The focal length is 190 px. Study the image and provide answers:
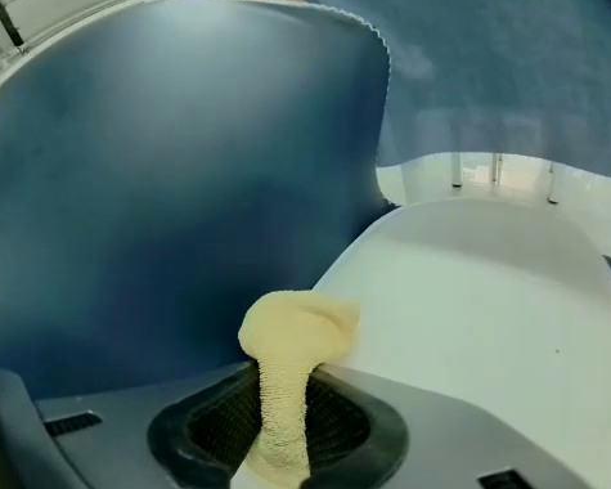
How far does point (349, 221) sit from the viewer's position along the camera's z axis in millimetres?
235

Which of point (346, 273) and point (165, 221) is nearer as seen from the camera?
point (165, 221)

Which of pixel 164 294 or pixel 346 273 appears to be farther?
pixel 346 273

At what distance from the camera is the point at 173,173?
0.397 feet

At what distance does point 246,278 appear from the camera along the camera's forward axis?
16.4cm

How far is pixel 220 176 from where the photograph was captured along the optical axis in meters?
0.144

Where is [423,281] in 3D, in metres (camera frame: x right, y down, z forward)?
(0.104, 0.030, 0.157)

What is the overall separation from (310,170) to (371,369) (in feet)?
0.606

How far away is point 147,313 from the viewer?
114 millimetres

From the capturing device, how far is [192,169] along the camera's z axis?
130mm

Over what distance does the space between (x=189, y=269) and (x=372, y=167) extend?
24.6cm

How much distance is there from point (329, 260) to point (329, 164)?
10.6 cm

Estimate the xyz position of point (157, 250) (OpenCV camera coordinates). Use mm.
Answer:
(-108, 2, 118)

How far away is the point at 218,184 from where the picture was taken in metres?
0.144

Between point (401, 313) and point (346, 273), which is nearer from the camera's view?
point (401, 313)

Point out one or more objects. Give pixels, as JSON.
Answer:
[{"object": "yellow cloth", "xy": [290, 371]}]

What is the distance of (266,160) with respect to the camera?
0.166 metres

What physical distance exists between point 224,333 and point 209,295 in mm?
41
